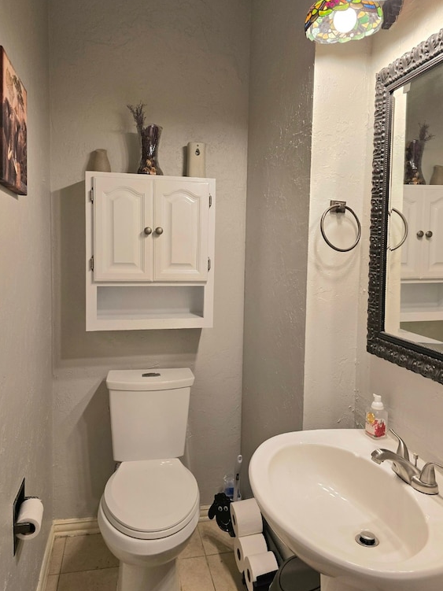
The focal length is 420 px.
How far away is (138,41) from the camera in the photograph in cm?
194

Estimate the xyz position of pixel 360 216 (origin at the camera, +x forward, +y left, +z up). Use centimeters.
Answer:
(145, -49, 28)

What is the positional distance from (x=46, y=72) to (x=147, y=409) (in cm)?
158

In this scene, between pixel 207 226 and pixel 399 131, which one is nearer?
pixel 399 131

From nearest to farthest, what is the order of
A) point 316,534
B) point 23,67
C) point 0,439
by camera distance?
point 316,534, point 0,439, point 23,67

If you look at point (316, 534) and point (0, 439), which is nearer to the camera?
point (316, 534)

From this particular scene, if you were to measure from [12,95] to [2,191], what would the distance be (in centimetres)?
29

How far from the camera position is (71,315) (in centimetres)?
201

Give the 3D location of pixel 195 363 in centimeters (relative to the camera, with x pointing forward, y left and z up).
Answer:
(218, 14, -35)

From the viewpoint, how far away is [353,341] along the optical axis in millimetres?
1514

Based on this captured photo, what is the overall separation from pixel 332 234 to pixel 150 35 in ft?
4.45

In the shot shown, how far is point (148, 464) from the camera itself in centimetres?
186

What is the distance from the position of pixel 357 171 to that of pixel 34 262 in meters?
1.24

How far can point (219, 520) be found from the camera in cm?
196

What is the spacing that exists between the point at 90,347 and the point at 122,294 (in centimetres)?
30

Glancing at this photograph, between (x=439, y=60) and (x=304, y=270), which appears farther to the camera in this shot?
(x=304, y=270)

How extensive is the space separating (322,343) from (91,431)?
1275 mm

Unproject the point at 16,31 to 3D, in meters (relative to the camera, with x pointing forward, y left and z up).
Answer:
(1.25, 0.63, 0.82)

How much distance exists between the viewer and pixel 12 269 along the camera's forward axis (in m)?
1.24

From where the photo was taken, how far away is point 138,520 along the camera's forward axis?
4.87 feet

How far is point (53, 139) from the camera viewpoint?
1897 mm

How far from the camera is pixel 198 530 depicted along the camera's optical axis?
6.98 ft

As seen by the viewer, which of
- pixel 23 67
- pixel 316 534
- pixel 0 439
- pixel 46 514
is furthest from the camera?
pixel 46 514
